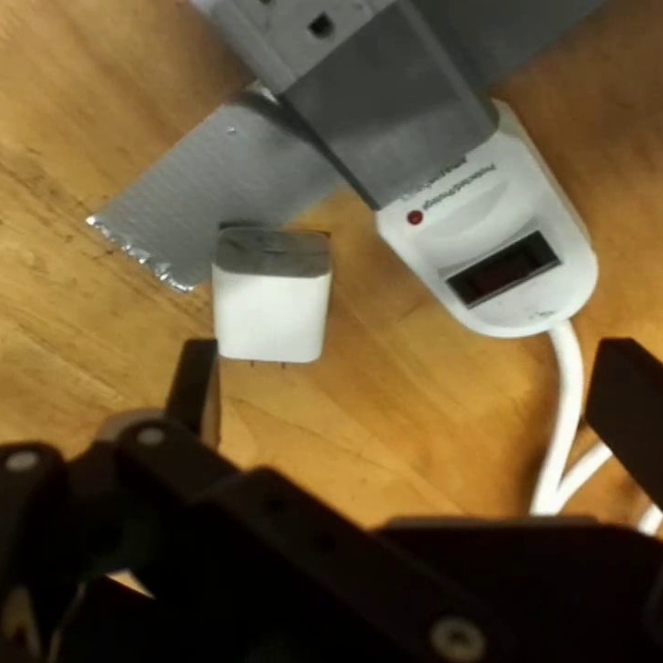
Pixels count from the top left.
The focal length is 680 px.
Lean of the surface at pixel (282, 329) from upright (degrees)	89
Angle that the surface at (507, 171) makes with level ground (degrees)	7
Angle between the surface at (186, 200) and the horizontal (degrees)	2
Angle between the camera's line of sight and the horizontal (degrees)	47
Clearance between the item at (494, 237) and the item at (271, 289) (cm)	2.5
